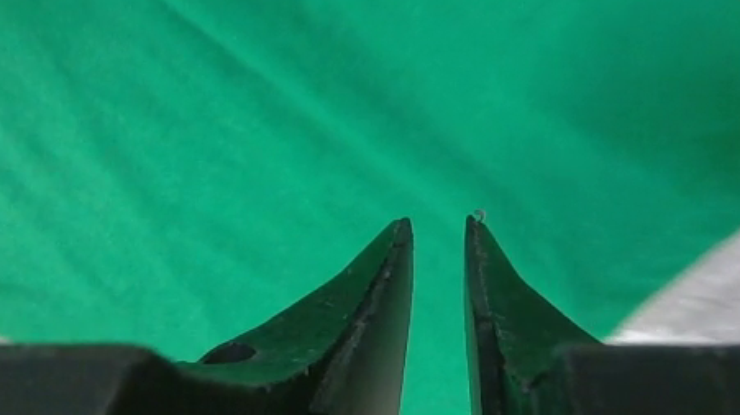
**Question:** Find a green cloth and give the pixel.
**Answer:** [251, 12]

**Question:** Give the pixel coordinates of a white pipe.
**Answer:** can't see any white pipe

